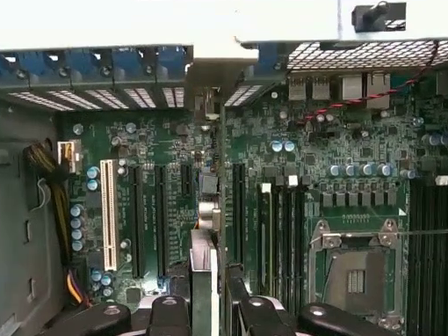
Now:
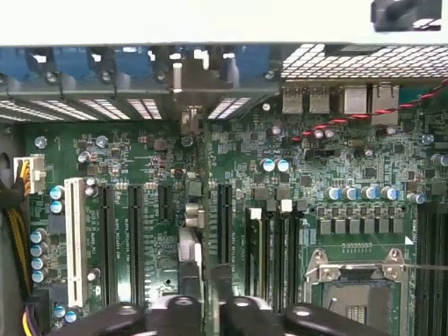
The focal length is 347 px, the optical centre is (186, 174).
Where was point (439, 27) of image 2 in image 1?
[404, 28]
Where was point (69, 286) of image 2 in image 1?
[105, 253]
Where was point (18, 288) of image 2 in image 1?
[60, 257]
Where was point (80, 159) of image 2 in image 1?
[113, 143]
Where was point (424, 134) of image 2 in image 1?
[415, 117]
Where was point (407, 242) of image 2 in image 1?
[400, 213]
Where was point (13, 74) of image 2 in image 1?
[78, 68]
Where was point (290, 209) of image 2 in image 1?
[296, 184]
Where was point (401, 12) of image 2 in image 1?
[374, 18]
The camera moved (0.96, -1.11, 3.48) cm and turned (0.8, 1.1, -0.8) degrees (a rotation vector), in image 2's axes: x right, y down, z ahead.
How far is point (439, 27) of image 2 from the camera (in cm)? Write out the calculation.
Same point in image 1: (404, 28)
Lens distortion: small
Corrected for the turn = (404, 28) rotated by (-0.8, -1.1, 0.8) degrees = (396, 38)
Shift in x = 396 - 439 = -43 px
Pixels from centre = 396 - 186 = 210 px
Depth = (focal length · move right - pixels from centre · move ahead) / shift = (347 · 0.96 - 210 · 3.48) / (-43) = (333.12 - 730.8) / (-43) = -397.68 / (-43) = 9.2 cm
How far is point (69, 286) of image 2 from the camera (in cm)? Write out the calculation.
Same point in image 1: (105, 253)
Lens distortion: small
Corrected for the turn = (105, 253) rotated by (-0.8, -1.1, 0.8) degrees = (97, 257)
Shift in y = 257 - 286 = -29 px
Pixels from centre = 257 - 174 = 83 px
Depth = (focal length · move down - pixels from centre · move ahead) / shift = (347 · (-1.11) - 83 · 3.48) / (-29) = (-385.17 - 288.84) / (-29) = -674.01 / (-29) = 23.2 cm
